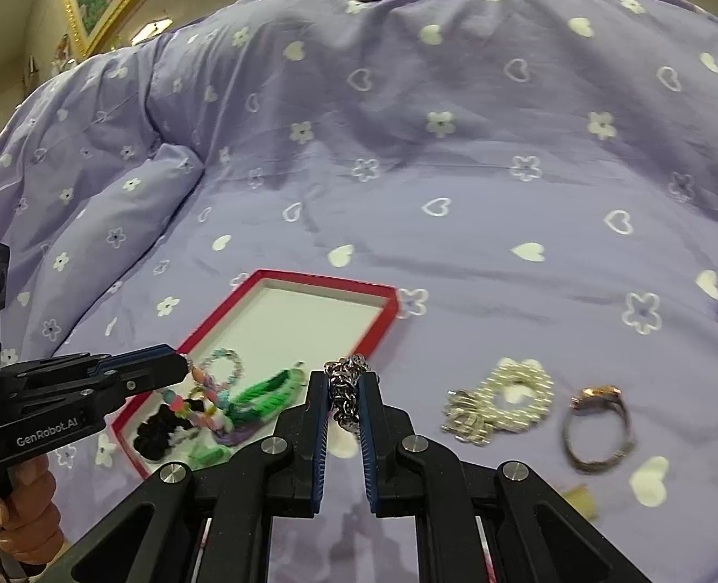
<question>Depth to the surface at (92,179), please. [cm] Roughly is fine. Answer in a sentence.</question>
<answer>From the look of it, the surface at (92,179) is 62 centimetres from the camera.</answer>
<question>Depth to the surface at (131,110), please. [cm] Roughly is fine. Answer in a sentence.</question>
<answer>From the look of it, the surface at (131,110) is 67 centimetres from the camera.</answer>
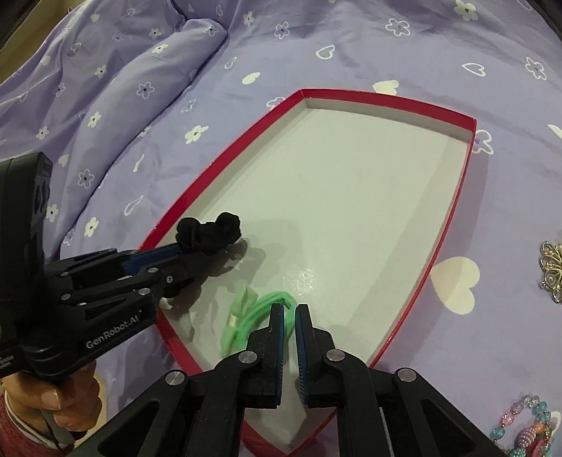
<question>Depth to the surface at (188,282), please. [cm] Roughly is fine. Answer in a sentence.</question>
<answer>From the look of it, the surface at (188,282) is 17 centimetres from the camera.</answer>
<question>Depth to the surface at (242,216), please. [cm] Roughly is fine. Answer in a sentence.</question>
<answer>From the look of it, the surface at (242,216) is 21 centimetres from the camera.</answer>
